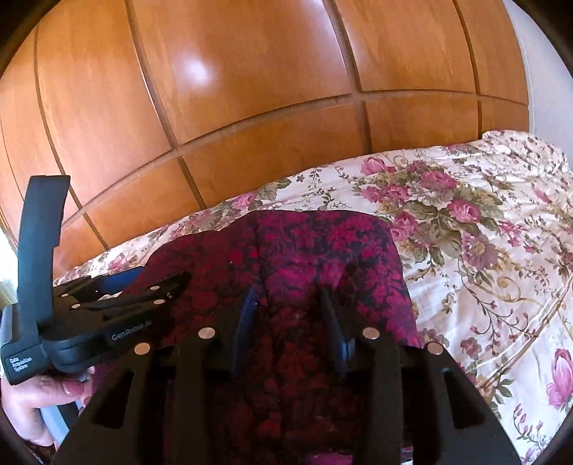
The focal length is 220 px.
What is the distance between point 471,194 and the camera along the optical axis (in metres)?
0.243

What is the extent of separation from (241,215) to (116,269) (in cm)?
30.4

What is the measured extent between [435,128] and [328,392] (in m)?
0.576

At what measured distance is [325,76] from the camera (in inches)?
13.08

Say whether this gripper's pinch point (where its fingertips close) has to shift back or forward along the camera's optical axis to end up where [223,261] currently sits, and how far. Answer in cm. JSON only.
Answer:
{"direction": "forward", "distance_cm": 2.3}

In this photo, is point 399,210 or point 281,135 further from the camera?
point 281,135

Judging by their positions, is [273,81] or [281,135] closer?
[273,81]

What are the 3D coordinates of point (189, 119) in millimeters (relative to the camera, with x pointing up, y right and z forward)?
(241, -192, 359)

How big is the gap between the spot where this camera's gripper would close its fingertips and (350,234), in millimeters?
59

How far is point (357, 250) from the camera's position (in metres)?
0.131

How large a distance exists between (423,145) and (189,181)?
551 millimetres

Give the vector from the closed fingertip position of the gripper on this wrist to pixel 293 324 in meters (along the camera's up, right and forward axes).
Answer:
(-0.007, 0.003, -0.020)

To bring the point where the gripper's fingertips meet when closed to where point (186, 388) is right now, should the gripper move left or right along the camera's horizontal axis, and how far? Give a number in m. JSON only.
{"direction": "left", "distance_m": 0.029}

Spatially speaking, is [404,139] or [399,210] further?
[404,139]

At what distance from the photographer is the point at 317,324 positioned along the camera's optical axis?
0.107 meters

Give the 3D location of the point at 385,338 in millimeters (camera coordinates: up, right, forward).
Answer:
(-36, 37, 70)

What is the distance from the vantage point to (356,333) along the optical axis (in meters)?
0.075

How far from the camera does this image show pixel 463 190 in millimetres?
254

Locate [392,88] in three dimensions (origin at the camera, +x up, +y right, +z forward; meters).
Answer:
(0.321, 0.226, 0.343)

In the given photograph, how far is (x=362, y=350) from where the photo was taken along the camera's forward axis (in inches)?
2.69

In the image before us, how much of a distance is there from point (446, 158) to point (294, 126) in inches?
12.48

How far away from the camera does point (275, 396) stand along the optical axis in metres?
0.082

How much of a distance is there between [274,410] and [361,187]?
0.312 metres

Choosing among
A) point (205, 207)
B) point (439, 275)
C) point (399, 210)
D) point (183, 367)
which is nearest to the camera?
point (183, 367)

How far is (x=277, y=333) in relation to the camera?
10.7cm

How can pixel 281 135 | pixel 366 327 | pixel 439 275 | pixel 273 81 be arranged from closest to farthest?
1. pixel 366 327
2. pixel 439 275
3. pixel 273 81
4. pixel 281 135

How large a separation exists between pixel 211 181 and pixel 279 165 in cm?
15.0
